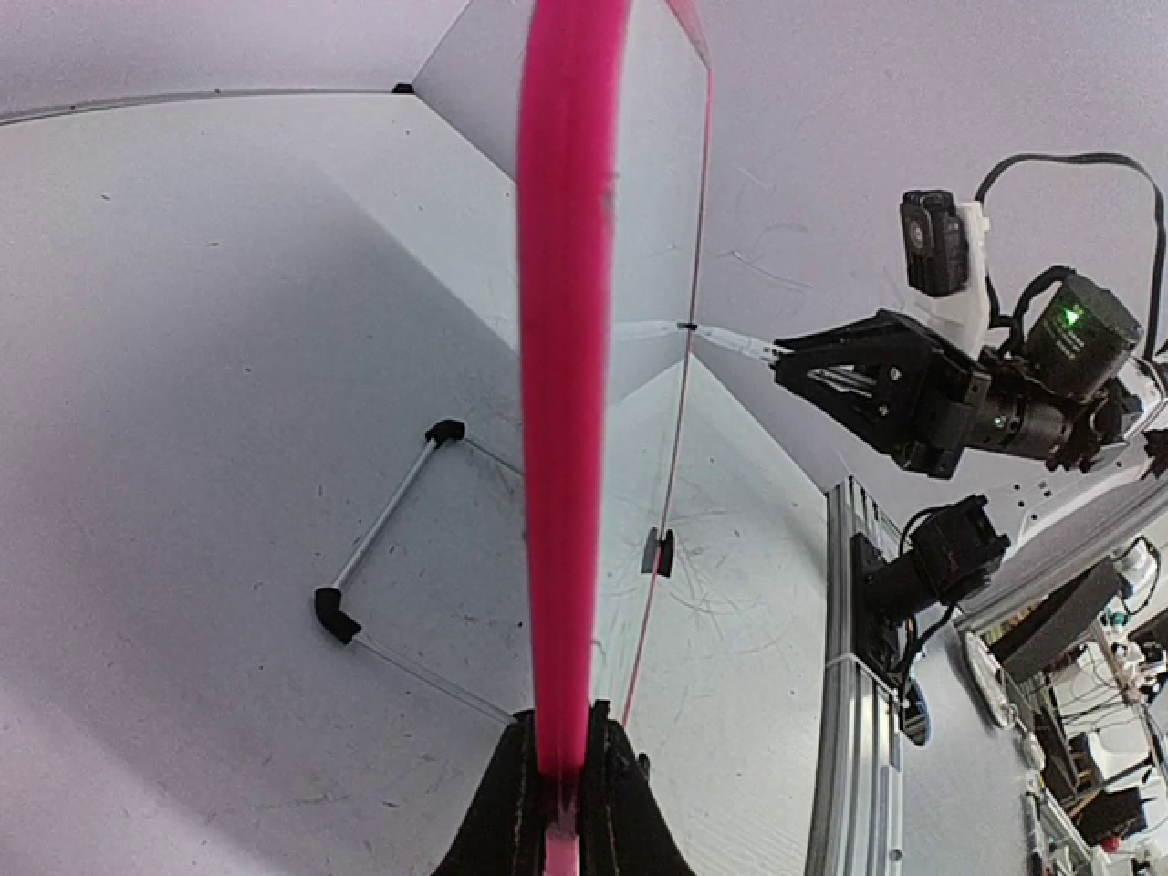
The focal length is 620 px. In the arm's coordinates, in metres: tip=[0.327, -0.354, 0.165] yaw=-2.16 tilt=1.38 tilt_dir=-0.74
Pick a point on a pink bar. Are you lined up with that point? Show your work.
Pink bar: at (577, 35)
Spot straight below the gripper: (303, 844)
Gap right in the image ≈ -0.058 m (as if seen from straight overhead; perspective puts the point's pixel right of the landing spot)
Gap up in the image ≈ 0.009 m
Image right, in the arm's axes = (cos(yaw), sin(yaw)) = (cos(-2.16), sin(-2.16)) = (-0.556, -0.831)
Image up, in the arm's axes = (-sin(yaw), cos(yaw)) = (0.831, -0.556)
Move = gap right * image right + gap up * image up = -0.058 * (-0.556, -0.831) + 0.009 * (0.831, -0.556) = (0.040, 0.043) m
Target = tip + move = (0.327, -0.354) + (0.040, 0.043) = (0.367, -0.311) m
Length of the move = sqrt(0.040^2 + 0.043^2) = 0.059 m
Lined up (within 0.02 m)? 0.059 >= 0.02, so no
